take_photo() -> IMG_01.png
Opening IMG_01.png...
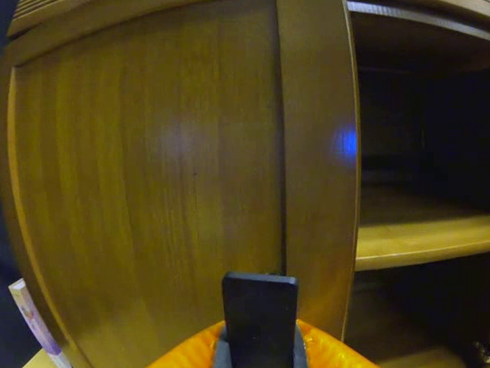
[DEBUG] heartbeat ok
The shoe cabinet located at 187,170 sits 16.4cm from the camera.
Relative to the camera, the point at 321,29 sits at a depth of 13.2cm.
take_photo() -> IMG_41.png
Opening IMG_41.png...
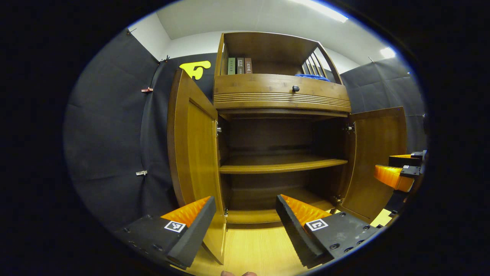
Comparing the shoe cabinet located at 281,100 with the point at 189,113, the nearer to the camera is the point at 189,113.
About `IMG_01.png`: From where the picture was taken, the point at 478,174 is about 33.2cm away.
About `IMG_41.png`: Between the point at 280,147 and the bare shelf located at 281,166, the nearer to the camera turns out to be the bare shelf located at 281,166.
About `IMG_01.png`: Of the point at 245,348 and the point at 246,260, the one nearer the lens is the point at 245,348.
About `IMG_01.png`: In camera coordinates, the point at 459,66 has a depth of 32.5cm.
